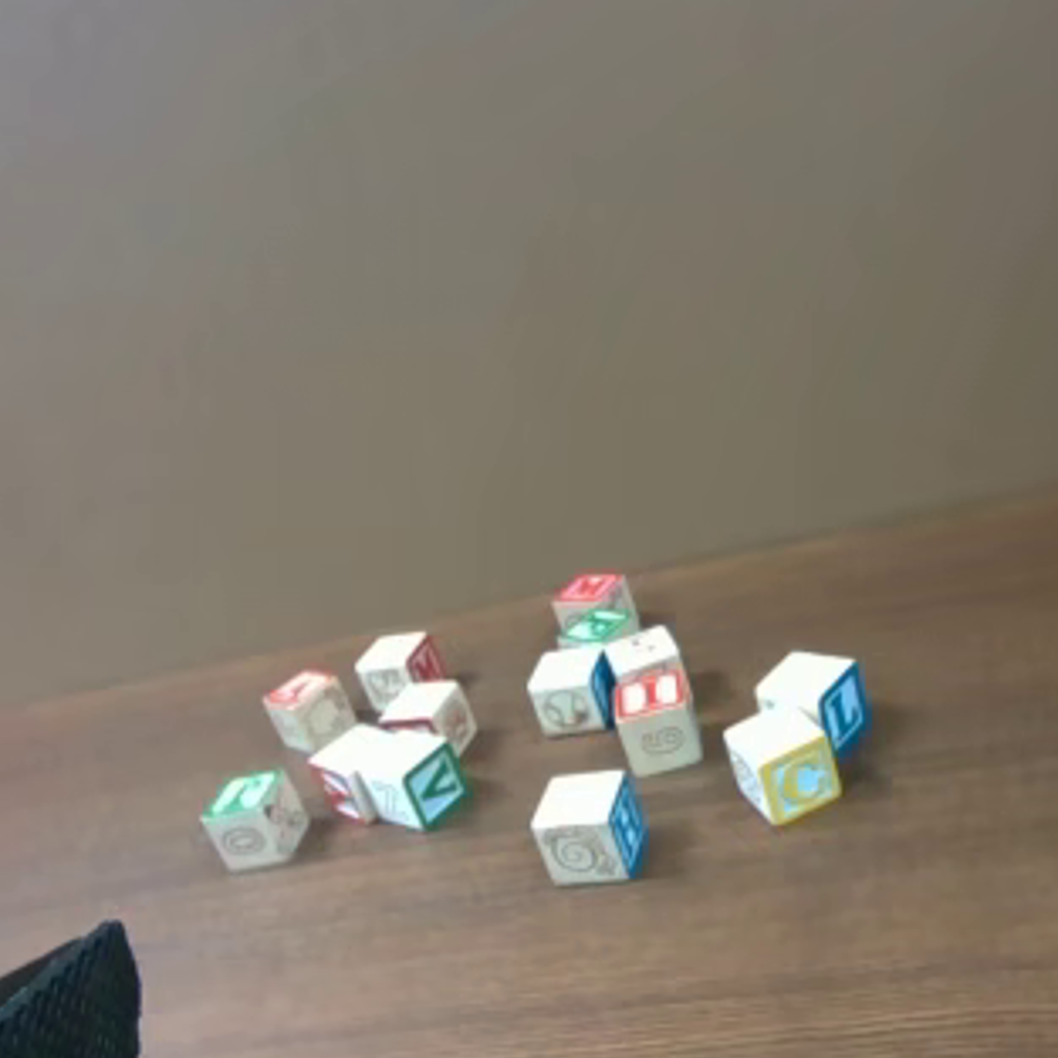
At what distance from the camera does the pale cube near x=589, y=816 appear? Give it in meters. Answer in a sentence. The range from the camera to the pale cube near x=589, y=816 is 0.393 meters.
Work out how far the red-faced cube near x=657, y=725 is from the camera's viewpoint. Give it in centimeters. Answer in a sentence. In camera coordinates, the red-faced cube near x=657, y=725 has a depth of 44.8 centimeters.
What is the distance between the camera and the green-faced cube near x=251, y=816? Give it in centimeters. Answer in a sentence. The green-faced cube near x=251, y=816 sits 47.0 centimeters from the camera.
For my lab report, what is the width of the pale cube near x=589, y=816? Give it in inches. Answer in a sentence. The physical width of the pale cube near x=589, y=816 comes out to 1.5 inches.
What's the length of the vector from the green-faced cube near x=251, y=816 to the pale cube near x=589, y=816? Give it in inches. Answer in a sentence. Going straight from the green-faced cube near x=251, y=816 to the pale cube near x=589, y=816 covers 6.7 inches.
